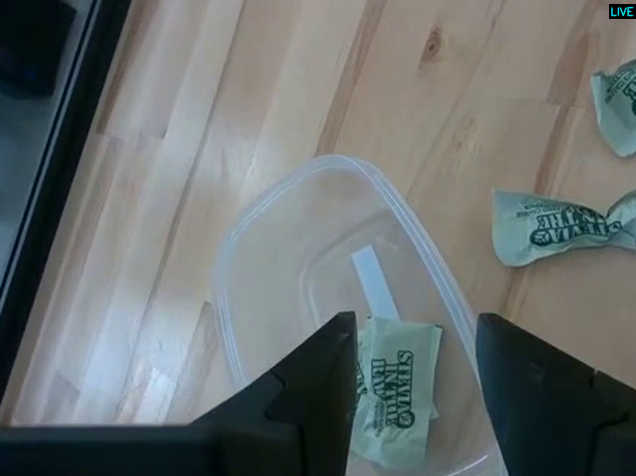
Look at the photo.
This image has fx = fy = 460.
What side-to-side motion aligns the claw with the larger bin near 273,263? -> 6.5 centimetres left
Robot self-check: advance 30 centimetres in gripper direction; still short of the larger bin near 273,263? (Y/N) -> N
